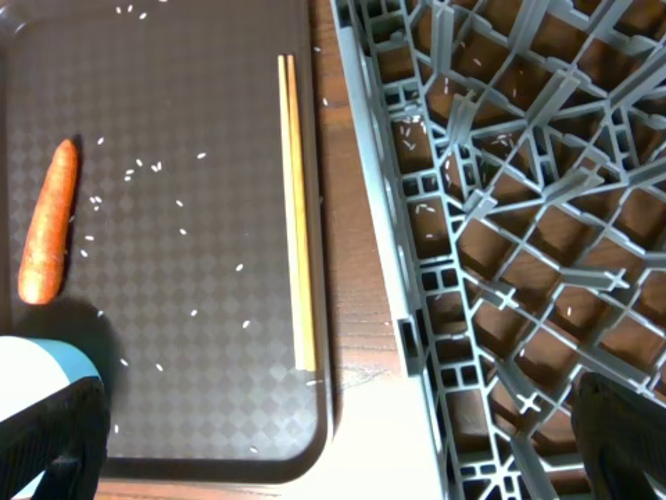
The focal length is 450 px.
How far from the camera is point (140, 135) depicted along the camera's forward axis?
375 millimetres

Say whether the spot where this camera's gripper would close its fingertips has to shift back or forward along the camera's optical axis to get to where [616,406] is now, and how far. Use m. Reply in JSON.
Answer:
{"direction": "back", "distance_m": 0.019}

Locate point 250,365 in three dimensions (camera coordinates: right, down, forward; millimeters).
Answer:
(-63, 89, 349)

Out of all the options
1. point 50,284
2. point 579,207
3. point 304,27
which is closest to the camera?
point 579,207

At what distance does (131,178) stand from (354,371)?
9.44 inches

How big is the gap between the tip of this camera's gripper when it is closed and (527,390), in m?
0.24

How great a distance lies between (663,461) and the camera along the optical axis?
6.6cm

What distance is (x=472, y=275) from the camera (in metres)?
0.31

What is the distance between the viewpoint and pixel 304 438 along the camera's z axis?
339mm

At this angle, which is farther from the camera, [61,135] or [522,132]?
[61,135]

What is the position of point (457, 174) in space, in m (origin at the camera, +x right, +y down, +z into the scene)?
(0.087, -0.053, 0.312)

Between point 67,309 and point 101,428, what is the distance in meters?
0.35

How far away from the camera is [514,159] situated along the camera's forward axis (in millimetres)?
304

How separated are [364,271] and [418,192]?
70 mm

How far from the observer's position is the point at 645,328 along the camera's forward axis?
0.29 m

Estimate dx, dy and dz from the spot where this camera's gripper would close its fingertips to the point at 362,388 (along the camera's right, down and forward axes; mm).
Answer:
(20, 67, 237)

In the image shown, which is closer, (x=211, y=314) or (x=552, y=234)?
(x=552, y=234)

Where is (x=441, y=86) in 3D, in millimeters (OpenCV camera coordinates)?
(79, -118, 322)

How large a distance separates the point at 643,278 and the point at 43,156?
0.47m

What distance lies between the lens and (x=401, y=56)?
325 millimetres

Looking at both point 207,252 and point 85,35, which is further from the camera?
point 85,35

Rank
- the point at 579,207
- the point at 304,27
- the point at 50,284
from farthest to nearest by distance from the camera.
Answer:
the point at 50,284 > the point at 304,27 > the point at 579,207

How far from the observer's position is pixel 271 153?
350 mm

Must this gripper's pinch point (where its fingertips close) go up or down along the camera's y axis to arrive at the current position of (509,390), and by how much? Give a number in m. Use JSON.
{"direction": "down", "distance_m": 0.056}

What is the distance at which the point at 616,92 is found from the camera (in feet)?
0.91

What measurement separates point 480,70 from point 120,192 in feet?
0.98

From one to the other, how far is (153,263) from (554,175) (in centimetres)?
30.8
